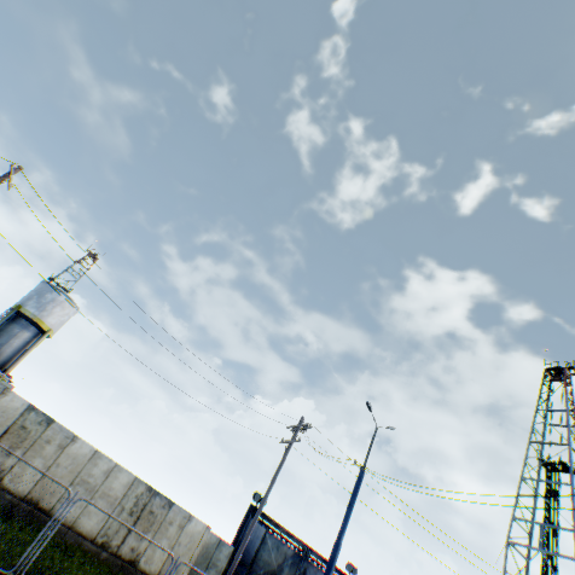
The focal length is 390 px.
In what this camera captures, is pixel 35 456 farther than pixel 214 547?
No

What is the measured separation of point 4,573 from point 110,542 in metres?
10.1

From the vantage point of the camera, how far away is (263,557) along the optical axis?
88.2ft

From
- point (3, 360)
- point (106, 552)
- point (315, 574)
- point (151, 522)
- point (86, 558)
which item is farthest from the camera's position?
point (3, 360)

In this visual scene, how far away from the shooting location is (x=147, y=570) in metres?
19.7

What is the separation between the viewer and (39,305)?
34.1m

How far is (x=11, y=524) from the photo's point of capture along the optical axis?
573 inches

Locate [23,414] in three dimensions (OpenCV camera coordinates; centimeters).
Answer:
(-1163, 549, 1788)

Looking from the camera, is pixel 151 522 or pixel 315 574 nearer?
pixel 151 522

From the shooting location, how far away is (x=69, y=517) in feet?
59.8

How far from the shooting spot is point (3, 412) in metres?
17.5

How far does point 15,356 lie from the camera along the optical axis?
3314 centimetres

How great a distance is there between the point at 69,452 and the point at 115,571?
5524mm

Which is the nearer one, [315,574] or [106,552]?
[106,552]

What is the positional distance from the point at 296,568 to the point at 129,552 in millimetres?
13693

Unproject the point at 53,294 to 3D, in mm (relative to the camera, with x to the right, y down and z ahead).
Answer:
(-20597, 329, 34831)

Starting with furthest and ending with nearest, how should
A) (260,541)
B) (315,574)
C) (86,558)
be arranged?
(315,574) → (260,541) → (86,558)

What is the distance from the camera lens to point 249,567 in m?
26.1

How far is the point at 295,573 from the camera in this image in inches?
1104

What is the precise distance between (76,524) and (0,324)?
21444 millimetres

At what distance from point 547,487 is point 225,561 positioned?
33059 millimetres

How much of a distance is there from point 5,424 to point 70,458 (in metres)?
3.16

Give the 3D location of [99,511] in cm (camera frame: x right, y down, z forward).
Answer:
(-863, 1019, 1897)
